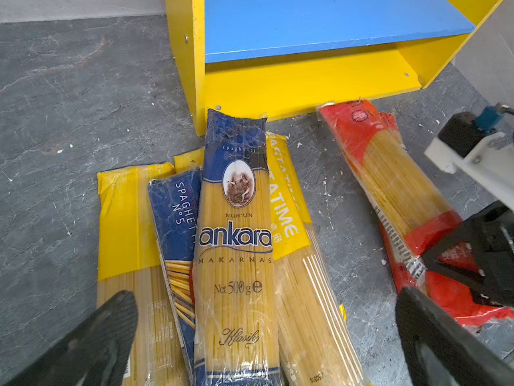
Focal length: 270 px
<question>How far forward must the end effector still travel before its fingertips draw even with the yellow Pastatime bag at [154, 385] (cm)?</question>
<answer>Around 6.8 cm.</answer>
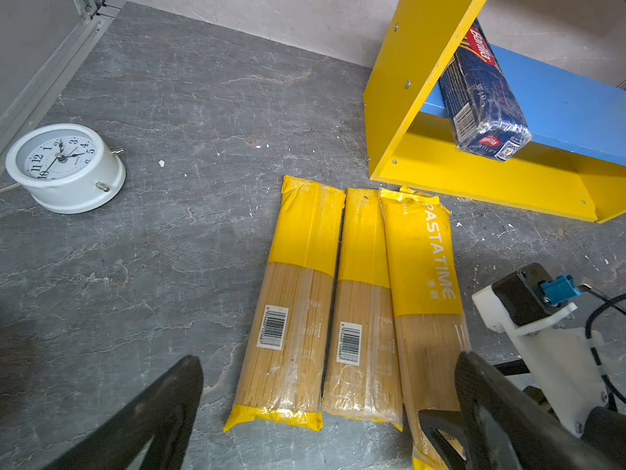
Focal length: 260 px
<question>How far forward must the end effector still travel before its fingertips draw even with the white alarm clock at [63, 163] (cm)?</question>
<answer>Around 21.7 cm.</answer>
